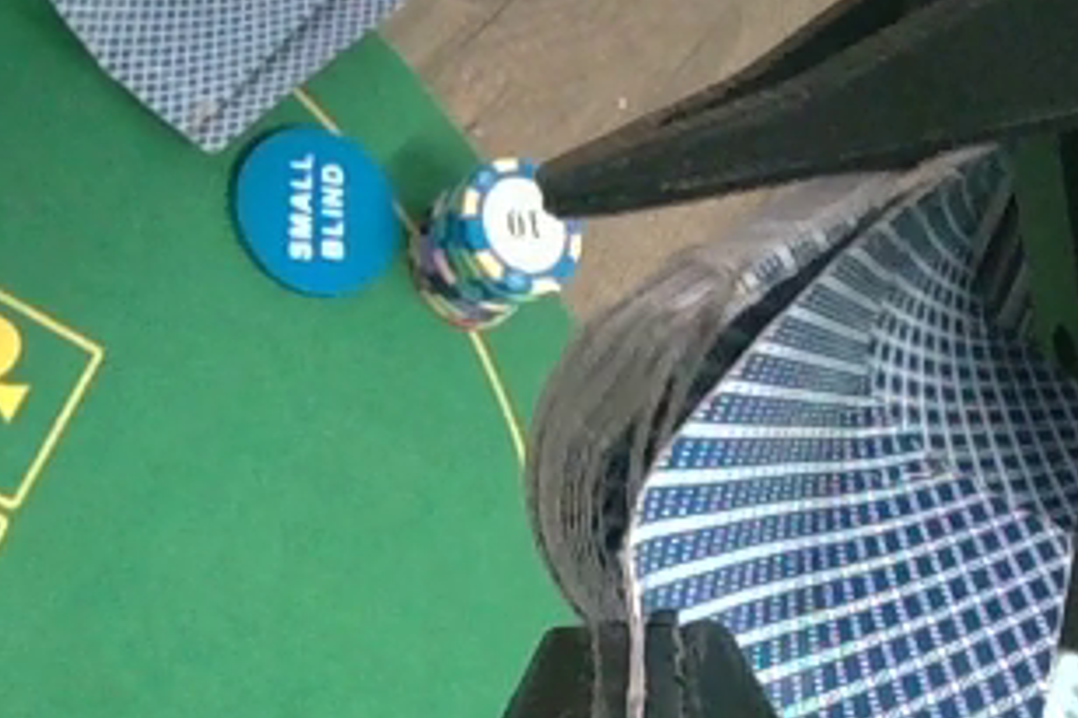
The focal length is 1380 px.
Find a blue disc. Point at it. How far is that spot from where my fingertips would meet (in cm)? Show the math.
Where the fingertips would meet: at (638, 704), depth ≈ 9.5 cm
Blue disc: at (316, 218), depth ≈ 38.0 cm
Ahead = object depth - fingertip depth = 38.0 - 9.5 = 28.5 cm
Right of the fingertips ≈ -8.7 cm
Down from the fingertips ≈ -3.1 cm
Distance = sqrt(ahead^2 + right^2 + down^2) = sqrt(28.5^2 + (-8.7)^2 + (-3.1)^2) = 30.0 cm
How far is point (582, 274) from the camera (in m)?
0.443
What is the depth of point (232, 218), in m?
0.368
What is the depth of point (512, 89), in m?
0.450
